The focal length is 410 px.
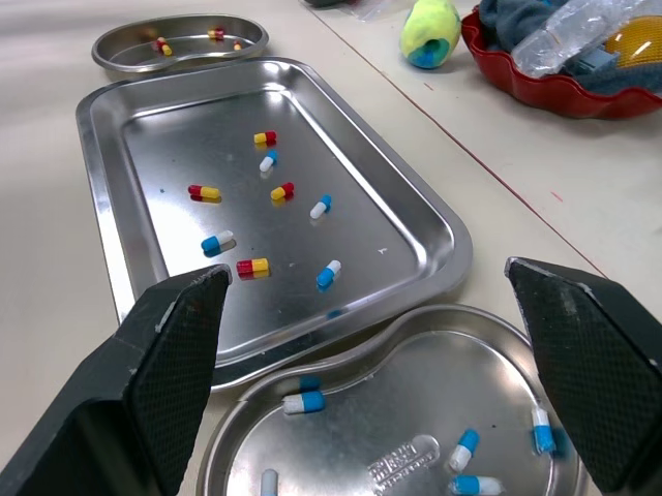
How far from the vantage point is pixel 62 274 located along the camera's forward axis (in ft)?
0.789

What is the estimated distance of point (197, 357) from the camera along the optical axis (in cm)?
7.9

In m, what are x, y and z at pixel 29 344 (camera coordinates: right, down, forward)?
(-0.160, 0.050, 0.211)

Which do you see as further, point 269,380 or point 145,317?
point 269,380

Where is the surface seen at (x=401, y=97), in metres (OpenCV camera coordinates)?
(0.069, -0.151, 0.400)

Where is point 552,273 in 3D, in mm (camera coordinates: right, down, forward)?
(46, 5, 83)

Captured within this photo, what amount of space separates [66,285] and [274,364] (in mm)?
141

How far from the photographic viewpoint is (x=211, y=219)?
28.0 cm

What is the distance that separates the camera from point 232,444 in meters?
0.177

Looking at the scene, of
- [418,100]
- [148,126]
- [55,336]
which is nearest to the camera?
[55,336]

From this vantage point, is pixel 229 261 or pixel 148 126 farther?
pixel 148 126

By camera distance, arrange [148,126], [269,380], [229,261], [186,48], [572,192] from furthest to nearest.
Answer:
[186,48]
[148,126]
[572,192]
[229,261]
[269,380]

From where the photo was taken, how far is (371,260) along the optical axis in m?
0.263

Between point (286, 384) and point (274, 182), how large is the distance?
16.6 centimetres

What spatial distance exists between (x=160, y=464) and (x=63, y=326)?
0.195 meters

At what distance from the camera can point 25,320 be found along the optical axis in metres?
0.219

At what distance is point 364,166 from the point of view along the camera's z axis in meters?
0.316

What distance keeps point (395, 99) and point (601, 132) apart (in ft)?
0.644

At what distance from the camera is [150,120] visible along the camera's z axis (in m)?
0.356

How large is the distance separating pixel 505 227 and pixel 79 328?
277mm

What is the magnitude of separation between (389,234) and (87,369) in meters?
0.234

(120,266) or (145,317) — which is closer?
(145,317)

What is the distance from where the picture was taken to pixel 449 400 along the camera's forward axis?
204 mm
